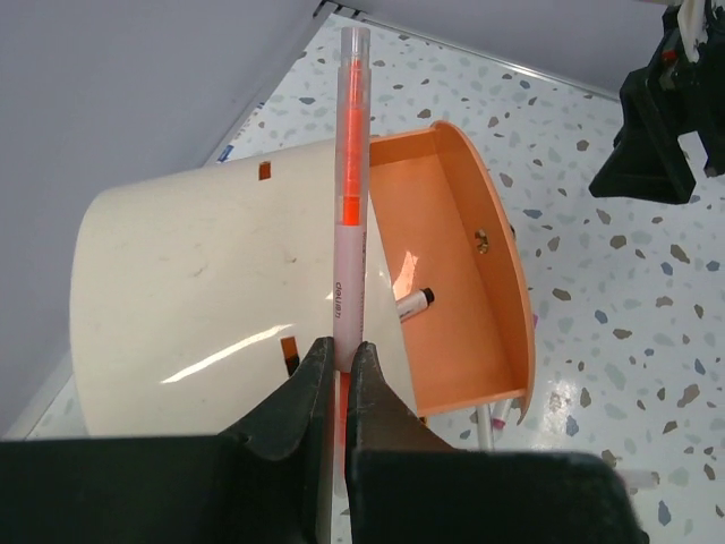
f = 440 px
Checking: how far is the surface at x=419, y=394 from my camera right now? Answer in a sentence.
Relative to the camera, the surface at x=419, y=394 sits at a depth of 261 millimetres.
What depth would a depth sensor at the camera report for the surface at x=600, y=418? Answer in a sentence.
The surface at x=600, y=418 is at a depth of 430 millimetres.
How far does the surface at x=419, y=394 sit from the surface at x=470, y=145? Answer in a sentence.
Measured in 3D, the distance from the surface at x=470, y=145 to the surface at x=419, y=394 is 150 millimetres.
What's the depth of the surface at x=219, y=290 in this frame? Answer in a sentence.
The surface at x=219, y=290 lies at roughly 222 millimetres from the camera.
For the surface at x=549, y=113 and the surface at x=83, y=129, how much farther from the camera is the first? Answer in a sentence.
Measured from the camera, the surface at x=549, y=113 sits behind the surface at x=83, y=129 by 170 millimetres.
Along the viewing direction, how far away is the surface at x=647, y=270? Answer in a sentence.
Looking through the camera, the surface at x=647, y=270 is about 488 millimetres away.
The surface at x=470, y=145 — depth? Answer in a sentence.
The surface at x=470, y=145 sits 259 millimetres from the camera.
